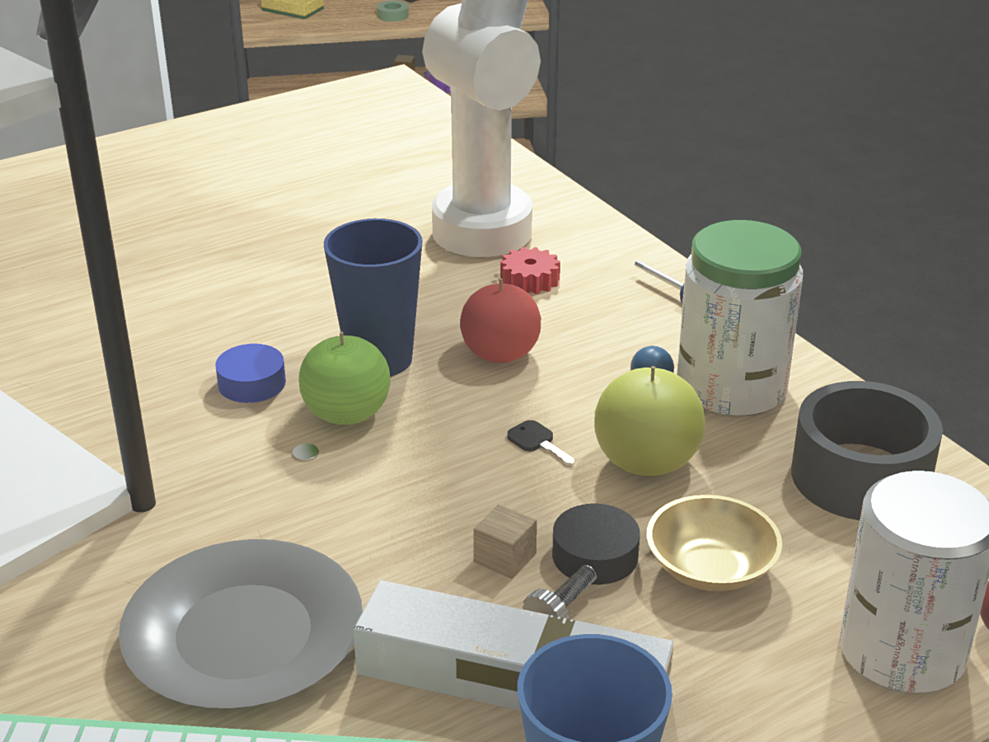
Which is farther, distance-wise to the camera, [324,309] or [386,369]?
[324,309]

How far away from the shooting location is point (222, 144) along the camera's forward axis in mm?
1453

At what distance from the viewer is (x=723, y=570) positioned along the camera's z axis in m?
0.935

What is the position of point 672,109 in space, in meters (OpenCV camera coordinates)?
(0.392, -0.577, 3.284)

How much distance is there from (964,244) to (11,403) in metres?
2.122

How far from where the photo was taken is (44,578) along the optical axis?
3.070ft

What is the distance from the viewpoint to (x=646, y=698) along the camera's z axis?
2.507 feet

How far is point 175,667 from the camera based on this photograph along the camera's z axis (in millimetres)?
860

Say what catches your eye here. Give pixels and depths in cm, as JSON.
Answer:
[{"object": "block", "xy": [504, 541], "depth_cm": 92.1}]

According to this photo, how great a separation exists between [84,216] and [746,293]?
43.9 cm

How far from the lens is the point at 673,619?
0.905 meters

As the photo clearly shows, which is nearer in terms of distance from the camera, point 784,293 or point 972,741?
point 972,741

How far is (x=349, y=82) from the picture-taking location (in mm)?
1579

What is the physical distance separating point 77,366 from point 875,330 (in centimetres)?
170.5

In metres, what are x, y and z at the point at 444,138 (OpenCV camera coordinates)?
(-0.049, -0.229, 1.465)

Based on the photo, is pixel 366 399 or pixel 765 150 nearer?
pixel 366 399

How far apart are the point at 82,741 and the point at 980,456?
1.730 metres

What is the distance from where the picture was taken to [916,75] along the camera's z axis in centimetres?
343.8
